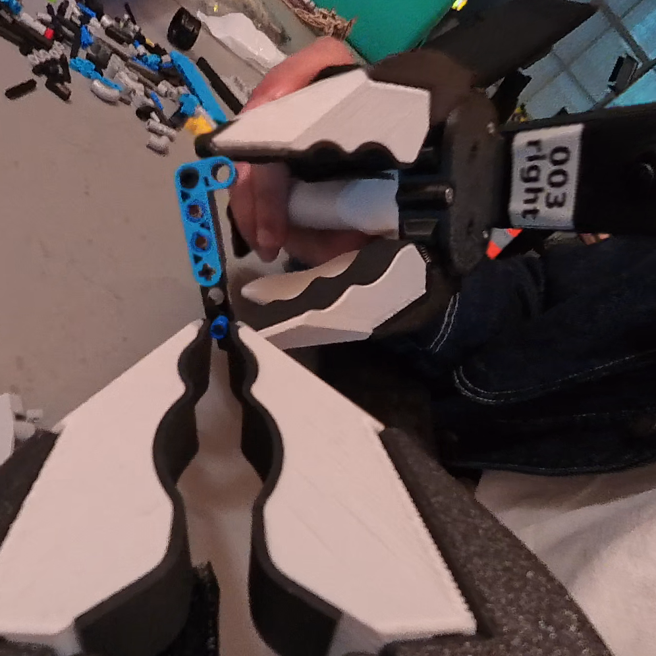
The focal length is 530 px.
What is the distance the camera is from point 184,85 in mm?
478

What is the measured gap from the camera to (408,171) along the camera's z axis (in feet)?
0.75

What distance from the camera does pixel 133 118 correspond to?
1.258ft

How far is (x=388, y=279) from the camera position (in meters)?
0.20

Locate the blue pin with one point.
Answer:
(217, 327)

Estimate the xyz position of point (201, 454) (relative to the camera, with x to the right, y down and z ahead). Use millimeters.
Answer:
(-61, 59, 238)

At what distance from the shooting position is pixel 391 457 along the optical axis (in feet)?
0.30

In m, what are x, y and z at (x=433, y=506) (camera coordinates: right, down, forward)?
(0.015, 0.027, 0.082)

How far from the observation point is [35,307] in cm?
21.6

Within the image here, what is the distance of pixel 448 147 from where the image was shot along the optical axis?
0.22 meters

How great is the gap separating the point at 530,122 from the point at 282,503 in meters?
0.22

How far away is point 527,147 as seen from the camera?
0.822ft
